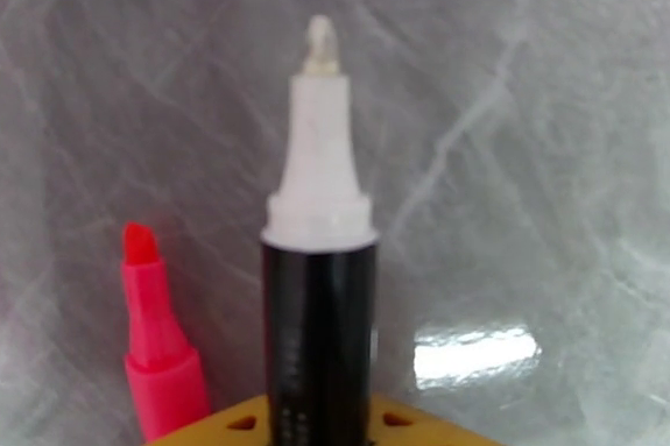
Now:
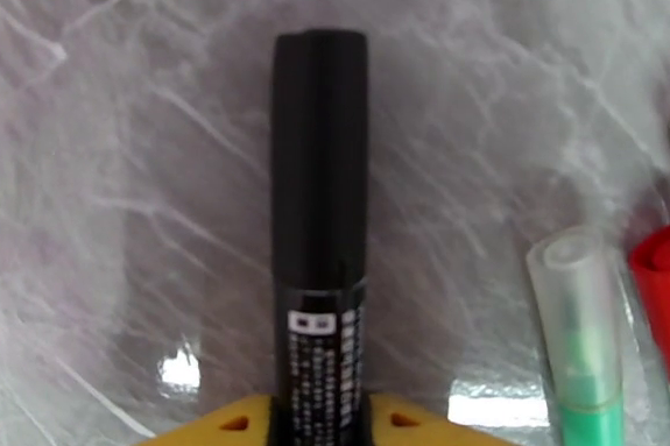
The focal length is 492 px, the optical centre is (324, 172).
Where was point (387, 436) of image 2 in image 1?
on the gripper
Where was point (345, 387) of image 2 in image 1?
moved
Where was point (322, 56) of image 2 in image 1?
moved
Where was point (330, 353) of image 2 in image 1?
moved
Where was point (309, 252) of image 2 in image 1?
moved
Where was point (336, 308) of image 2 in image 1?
moved
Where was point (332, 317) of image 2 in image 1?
moved
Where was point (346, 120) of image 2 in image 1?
moved
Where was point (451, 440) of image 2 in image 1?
on the gripper
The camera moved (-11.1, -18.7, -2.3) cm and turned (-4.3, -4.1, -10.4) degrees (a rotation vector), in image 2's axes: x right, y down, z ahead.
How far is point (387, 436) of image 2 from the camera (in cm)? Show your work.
Match in image 1: it moves with the camera, so can't triangulate
Depth by eye ≈ 7.2 cm
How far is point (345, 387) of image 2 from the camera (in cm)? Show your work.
Match in image 1: it moved, so can't triangulate
Depth by eye ≈ 7.5 cm
